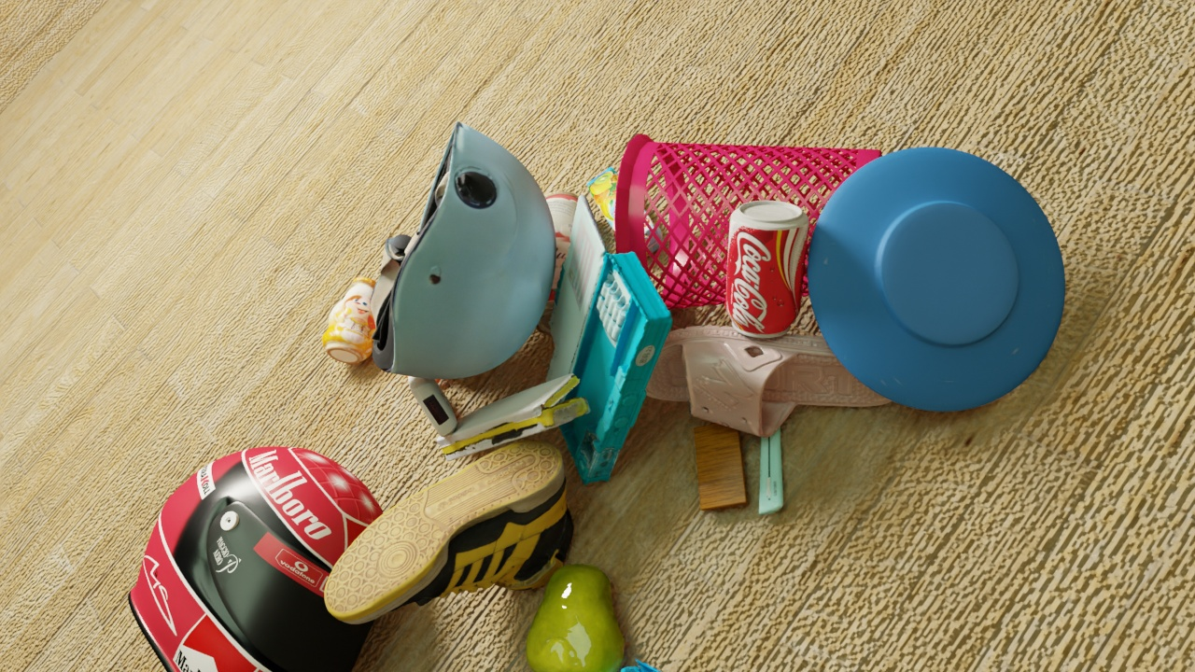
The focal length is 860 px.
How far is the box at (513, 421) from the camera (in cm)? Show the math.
Endpoints: (441, 452), (584, 398)
True span ≈ 15.1 cm
Apparent span = √((584 - 441)² + (452 - 398)²) = 153 px
Depth = focal length · true span / apparent span = 860 · 15.1 / 153 = 84.9 cm
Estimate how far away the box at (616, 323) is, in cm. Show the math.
Endpoints: (580, 198), (589, 483)
True span ≈ 27.3 cm
Apparent span = √((589 - 580)² + (483 - 198)²) = 285 px
Depth = focal length · true span / apparent span = 860 · 27.3 / 285 = 82.4 cm
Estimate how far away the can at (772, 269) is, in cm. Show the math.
Endpoints: (771, 200), (759, 338)
True span ≈ 11.7 cm
Apparent span = √((771 - 759)² + (338 - 200)²) = 139 px
Depth = focal length · true span / apparent span = 860 · 11.7 / 139 = 72.4 cm
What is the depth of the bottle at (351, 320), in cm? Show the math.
Endpoints: (357, 277), (346, 363)
True span ≈ 11.0 cm
Apparent span = √((357 - 346)² + (363 - 277)²) = 87 px
Depth = focal length · true span / apparent span = 860 · 11.0 / 87 = 108.7 cm
